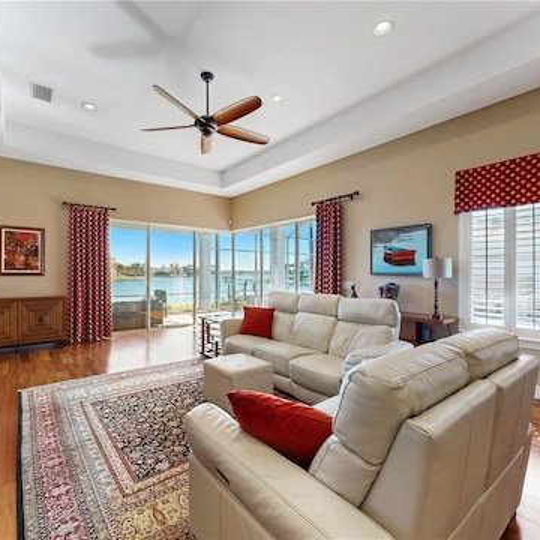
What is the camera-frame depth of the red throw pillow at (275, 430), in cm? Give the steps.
Edge pixels: (230, 391), (321, 446)
Real size across the line of sight: about 38.7 cm
Size in pixels = sqrt((321 - 230)^2 + (446 - 391)^2) = 106 px
Focal length: about 330 px
Depth = focal length * real size / size in pixels = 330 * 38.7 / 106 = 120.5 cm
